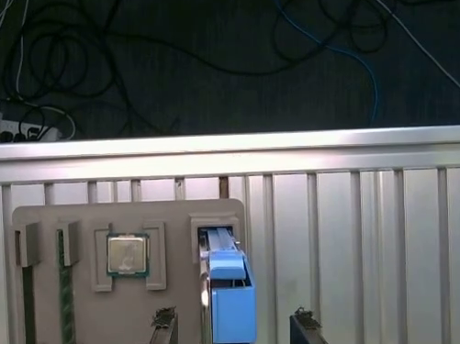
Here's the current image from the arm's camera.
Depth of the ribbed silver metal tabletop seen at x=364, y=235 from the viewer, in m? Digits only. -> 0.326
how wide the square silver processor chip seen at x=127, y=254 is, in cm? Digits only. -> 3.5
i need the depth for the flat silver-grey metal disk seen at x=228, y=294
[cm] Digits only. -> 17.0
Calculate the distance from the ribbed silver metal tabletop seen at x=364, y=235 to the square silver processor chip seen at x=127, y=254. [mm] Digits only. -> 211
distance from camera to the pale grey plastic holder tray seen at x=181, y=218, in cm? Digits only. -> 32.0
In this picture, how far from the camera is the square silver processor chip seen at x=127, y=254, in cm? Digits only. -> 30.8
